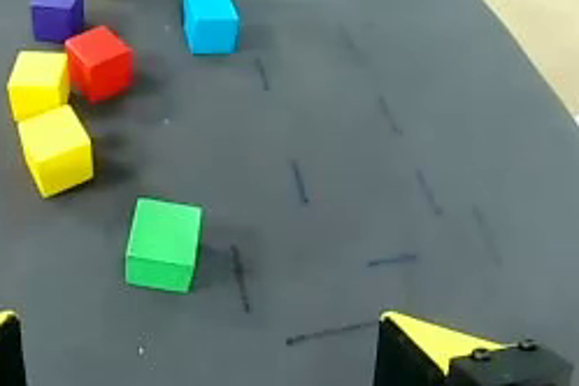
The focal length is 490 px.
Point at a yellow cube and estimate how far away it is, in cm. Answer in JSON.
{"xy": [54, 140], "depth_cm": 23.4}
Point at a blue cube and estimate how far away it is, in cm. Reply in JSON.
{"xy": [210, 19], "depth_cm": 31.8}
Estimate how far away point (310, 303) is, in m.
0.230
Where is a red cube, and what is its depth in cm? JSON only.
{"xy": [101, 61], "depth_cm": 27.7}
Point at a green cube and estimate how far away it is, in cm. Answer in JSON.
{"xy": [163, 229], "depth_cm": 21.1}
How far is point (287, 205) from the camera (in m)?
0.266
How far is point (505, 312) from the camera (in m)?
0.236
